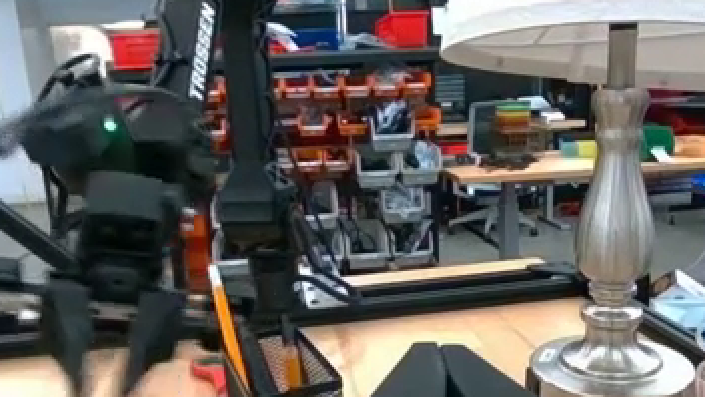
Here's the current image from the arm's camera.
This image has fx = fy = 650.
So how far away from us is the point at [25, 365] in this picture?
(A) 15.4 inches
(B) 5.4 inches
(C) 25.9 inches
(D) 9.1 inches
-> (C) 25.9 inches
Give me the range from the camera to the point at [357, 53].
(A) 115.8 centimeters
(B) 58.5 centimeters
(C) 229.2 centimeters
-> (C) 229.2 centimeters
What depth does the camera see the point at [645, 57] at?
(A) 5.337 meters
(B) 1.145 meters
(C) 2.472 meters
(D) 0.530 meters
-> (D) 0.530 meters
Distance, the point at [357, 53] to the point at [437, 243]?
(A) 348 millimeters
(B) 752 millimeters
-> (B) 752 millimeters
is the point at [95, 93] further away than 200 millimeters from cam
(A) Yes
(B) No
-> (A) Yes
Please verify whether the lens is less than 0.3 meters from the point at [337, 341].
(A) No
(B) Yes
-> (A) No
